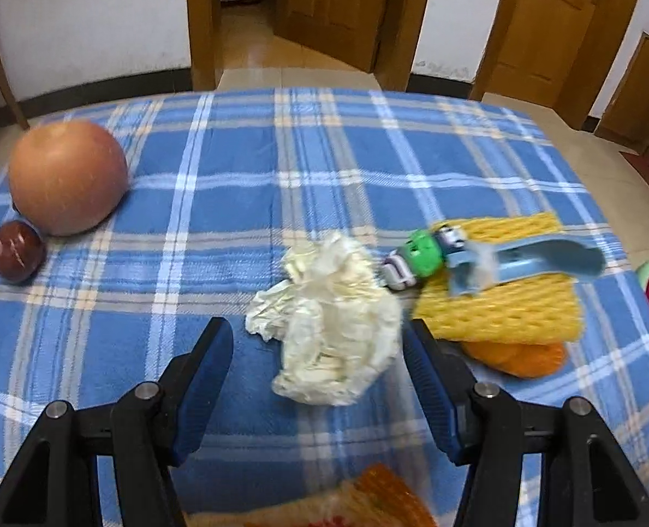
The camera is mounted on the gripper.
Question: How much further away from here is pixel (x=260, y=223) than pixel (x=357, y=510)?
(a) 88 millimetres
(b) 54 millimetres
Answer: a

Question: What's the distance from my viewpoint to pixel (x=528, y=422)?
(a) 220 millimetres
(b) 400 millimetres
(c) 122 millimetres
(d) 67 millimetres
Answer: d

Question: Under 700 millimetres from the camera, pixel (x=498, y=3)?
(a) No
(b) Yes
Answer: a

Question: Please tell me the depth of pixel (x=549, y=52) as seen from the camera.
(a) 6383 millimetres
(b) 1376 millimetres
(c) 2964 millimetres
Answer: b

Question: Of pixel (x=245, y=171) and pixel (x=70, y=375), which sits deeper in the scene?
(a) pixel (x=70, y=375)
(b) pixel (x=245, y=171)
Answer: b

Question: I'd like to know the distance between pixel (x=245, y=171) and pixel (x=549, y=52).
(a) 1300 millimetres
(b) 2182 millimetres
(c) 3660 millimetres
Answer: b

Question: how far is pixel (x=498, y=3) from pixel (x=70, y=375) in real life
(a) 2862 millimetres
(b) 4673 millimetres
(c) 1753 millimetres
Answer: c

